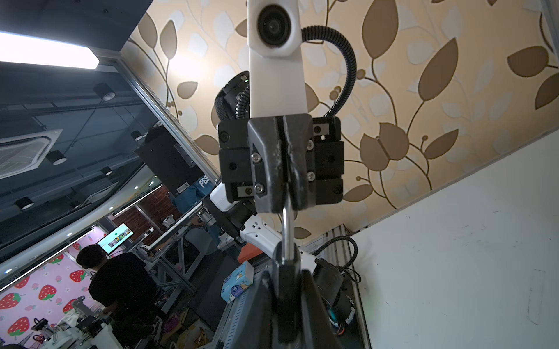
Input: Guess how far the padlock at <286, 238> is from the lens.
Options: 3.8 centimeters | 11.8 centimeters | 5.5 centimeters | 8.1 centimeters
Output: 8.1 centimeters
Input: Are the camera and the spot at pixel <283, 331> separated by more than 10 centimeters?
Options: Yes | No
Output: No
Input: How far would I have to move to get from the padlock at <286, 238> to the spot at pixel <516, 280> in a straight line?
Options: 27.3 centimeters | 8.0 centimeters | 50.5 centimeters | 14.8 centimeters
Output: 50.5 centimeters
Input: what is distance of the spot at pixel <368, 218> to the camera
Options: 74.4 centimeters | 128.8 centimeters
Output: 74.4 centimeters
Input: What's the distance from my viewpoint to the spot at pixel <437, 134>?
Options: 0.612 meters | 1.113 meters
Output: 0.612 meters
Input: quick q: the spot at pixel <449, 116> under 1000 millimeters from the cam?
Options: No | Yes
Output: Yes
